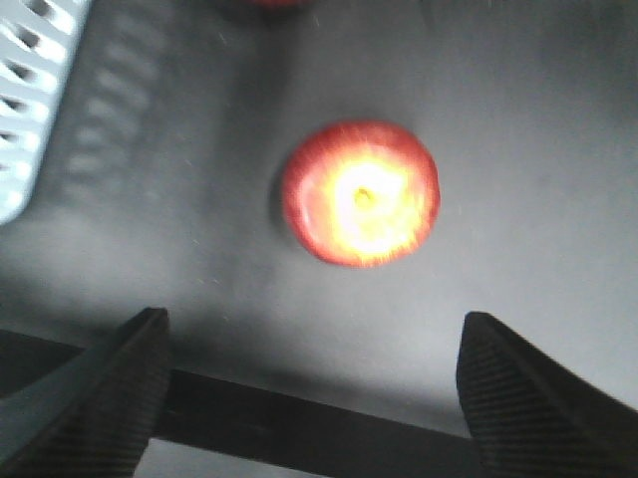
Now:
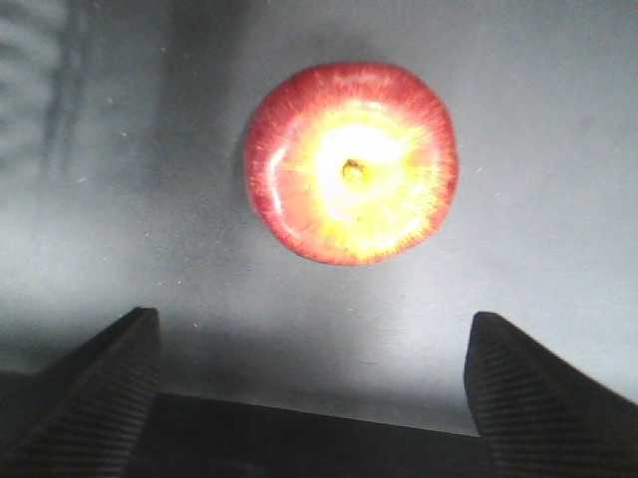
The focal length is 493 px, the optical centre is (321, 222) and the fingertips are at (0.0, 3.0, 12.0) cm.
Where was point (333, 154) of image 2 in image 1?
[349, 183]
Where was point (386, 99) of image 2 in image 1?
[389, 146]
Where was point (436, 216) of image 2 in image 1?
[421, 233]
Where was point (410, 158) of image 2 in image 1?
[404, 189]
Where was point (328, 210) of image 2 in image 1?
[343, 223]
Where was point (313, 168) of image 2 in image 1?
[334, 191]
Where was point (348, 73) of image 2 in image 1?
[363, 127]
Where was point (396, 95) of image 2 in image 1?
[396, 144]
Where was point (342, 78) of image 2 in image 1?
[359, 129]
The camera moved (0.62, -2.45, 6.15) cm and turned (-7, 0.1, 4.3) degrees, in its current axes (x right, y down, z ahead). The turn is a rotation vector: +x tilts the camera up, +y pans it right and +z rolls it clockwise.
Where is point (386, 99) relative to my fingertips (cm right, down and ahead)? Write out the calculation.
Match in image 1: (389, 146)
Lens distortion: small
With the camera's turn undone = (389, 146) rotated by (7, -0.1, -4.3) degrees = (382, 78)
Parallax in y = 78 - 99 = -21 px
Pixels from centre = 78 - 222 = -144 px
Depth = (focal length * move down - pixels from centre * move ahead) / parallax = (493 * (-2.45) - (-144) * 6.15) / (-21) = (-1207.85 - (-885.6)) / (-21) = -322.25 / (-21) = 15.3 cm
Right of the camera = (x - centre x) * depth / focal length = (386 - 321) * 15.3 / 493 = 2.0 cm
Down from the camera = (y - centre y) * depth / focal length = (99 - 222) * 15.3 / 493 = -3.8 cm
Offset = (right, down, depth) - fingertips = (2.0, -3.8, 15.3) - (0.0, 3.0, 12.0) = (2.0, -6.8, 3.3) cm
Would closing now pinch that exact spot? no
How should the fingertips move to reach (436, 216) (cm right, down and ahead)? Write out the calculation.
Match in image 1: (421, 233)
Lens distortion: small
With the camera's turn undone = (421, 233) rotated by (7, -0.1, -4.3) degrees = (419, 165)
Parallax in y = 165 - 216 = -51 px
Pixels from centre = 165 - 222 = -57 px
Depth = (focal length * move down - pixels from centre * move ahead) / parallax = (493 * (-2.45) - (-57) * 6.15) / (-51) = (-1207.85 - (-350.55)) / (-51) = -857.3 / (-51) = 16.8 cm
Right of the camera = (x - centre x) * depth / focal length = (436 - 321) * 16.8 / 493 = 3.9 cm
Down from the camera = (y - centre y) * depth / focal length = (216 - 222) * 16.8 / 493 = -0.2 cm
Offset = (right, down, depth) - fingertips = (3.9, -0.2, 16.8) - (0.0, 3.0, 12.0) = (3.9, -3.2, 4.8) cm
Would closing now pinch that exact spot? no
